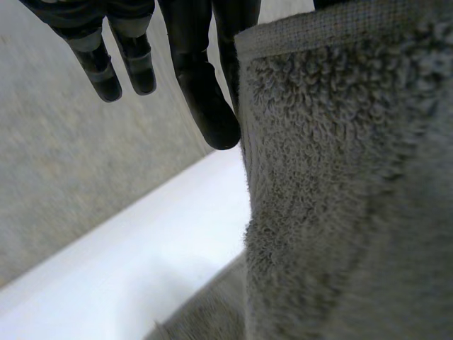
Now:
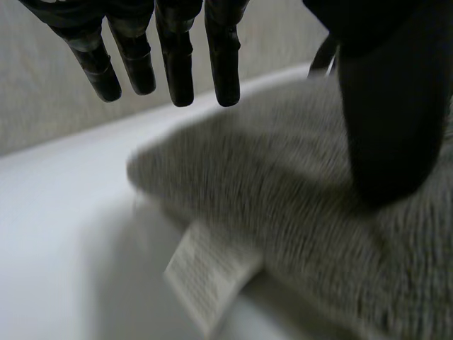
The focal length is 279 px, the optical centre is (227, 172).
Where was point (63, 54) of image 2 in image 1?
[161, 106]
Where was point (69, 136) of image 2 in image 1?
[176, 176]
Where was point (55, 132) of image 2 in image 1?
[164, 175]
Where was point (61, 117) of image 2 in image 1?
[167, 161]
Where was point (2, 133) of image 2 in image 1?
[127, 185]
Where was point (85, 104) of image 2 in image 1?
[183, 145]
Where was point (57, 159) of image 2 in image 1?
[191, 195]
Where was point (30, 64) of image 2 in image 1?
[139, 122]
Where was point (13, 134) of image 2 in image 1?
[134, 184]
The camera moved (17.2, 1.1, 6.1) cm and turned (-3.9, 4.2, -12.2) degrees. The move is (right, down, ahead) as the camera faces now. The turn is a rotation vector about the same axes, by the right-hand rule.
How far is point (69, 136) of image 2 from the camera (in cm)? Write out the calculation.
Match in image 1: (176, 176)
Lens distortion: small
With the camera's turn undone = (176, 176) rotated by (3.9, -4.2, 12.2) degrees = (157, 144)
Parallax in x = 157 - 69 = 88 px
Pixels from centre = 157 - 227 = -70 px
Depth = (focal length × move right - pixels from centre × move ahead) / parallax = (279 × 17.2 - (-70) × 6.1) / 88 = (4798.8 - (-427)) / 88 = 5225.8 / 88 = 59.4 cm
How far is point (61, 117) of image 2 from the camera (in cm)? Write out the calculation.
Match in image 1: (167, 161)
Lens distortion: small
With the camera's turn undone = (167, 161) rotated by (3.9, -4.2, 12.2) degrees = (151, 127)
Parallax in x = 151 - 61 = 90 px
Pixels from centre = 151 - 227 = -76 px
Depth = (focal length × move right - pixels from centre × move ahead) / parallax = (279 × 17.2 - (-76) × 6.1) / 90 = (4798.8 - (-463.6)) / 90 = 5262.4 / 90 = 58.5 cm
